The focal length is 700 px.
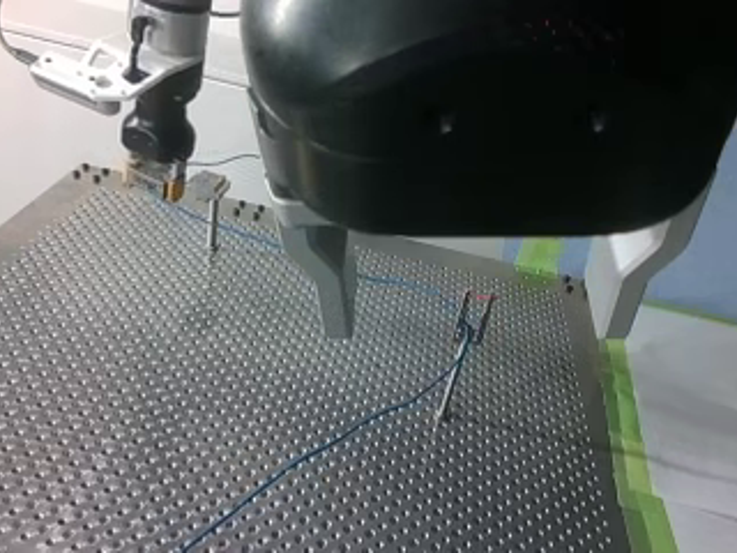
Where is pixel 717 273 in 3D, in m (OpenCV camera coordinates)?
(0.631, -0.007, 1.228)

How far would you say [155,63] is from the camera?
26.67 inches

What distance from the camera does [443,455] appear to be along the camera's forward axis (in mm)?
723

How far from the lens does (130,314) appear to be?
2.727 ft

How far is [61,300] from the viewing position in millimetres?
831

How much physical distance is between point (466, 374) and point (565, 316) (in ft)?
0.786

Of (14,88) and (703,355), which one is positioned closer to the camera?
(703,355)

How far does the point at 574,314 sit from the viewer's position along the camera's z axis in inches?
39.88

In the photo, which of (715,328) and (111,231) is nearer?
(111,231)

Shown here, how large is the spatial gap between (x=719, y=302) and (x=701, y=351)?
236 mm

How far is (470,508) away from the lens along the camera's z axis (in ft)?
2.191

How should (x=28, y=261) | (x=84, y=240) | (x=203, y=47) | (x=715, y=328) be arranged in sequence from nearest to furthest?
(x=203, y=47)
(x=28, y=261)
(x=84, y=240)
(x=715, y=328)

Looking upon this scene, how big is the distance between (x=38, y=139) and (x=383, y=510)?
133.2 cm

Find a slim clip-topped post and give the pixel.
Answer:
(454, 369)

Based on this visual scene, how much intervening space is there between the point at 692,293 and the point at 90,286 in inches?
38.10

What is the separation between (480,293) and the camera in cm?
101.2

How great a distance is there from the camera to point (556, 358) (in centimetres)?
91.2

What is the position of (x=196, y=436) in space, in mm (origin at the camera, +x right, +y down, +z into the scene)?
(-165, 155, 688)
